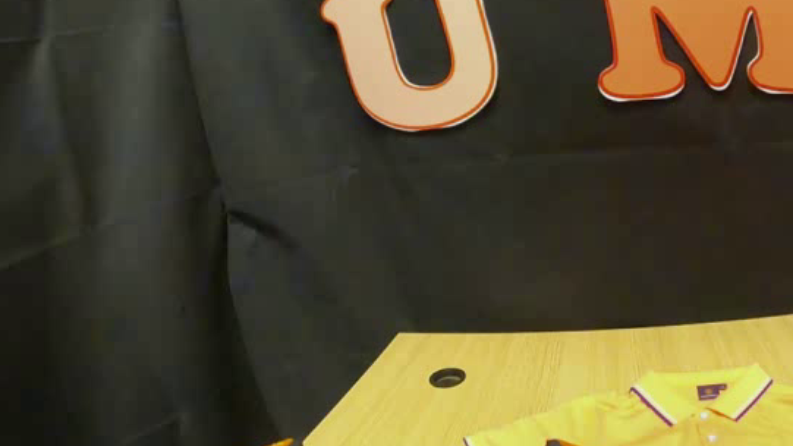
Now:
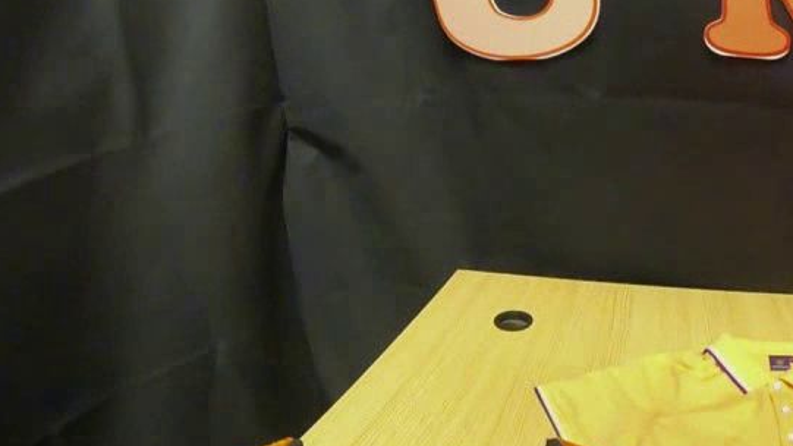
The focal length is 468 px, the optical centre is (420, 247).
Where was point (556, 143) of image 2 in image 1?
[470, 205]
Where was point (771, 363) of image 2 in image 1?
[699, 393]
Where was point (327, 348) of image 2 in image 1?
[284, 413]
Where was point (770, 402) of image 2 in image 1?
[696, 432]
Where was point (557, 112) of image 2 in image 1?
[468, 176]
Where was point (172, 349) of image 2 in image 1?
[138, 420]
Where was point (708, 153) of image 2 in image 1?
[617, 198]
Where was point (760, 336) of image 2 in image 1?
[688, 368]
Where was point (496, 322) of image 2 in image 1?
[431, 379]
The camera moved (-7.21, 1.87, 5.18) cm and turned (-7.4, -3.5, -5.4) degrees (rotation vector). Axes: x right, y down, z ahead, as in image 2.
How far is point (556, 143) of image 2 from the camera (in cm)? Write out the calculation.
Same point in image 1: (470, 205)
Lens distortion: too large to triangulate
Depth ≈ 70.4 cm
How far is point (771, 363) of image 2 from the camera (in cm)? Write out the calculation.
Same point in image 1: (699, 393)
Lens distortion: too large to triangulate
Depth ≈ 46.8 cm
